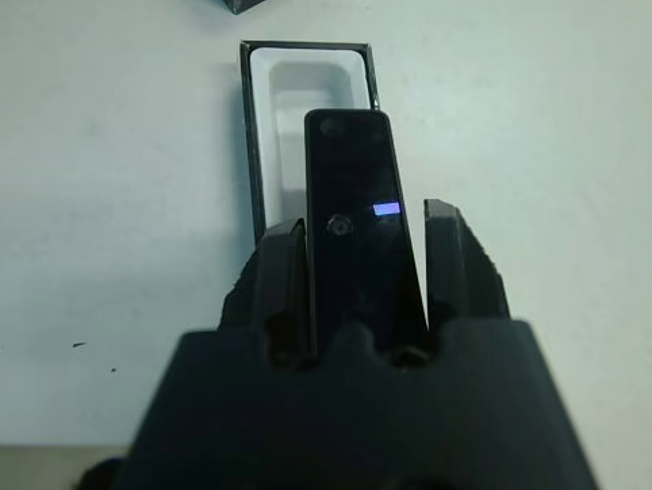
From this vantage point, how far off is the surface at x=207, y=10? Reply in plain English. It's about 16.9 cm away.
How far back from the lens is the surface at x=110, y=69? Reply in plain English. Close to 15.9 cm.
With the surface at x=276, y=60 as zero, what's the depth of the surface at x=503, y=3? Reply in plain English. It's 4.3 cm deeper.
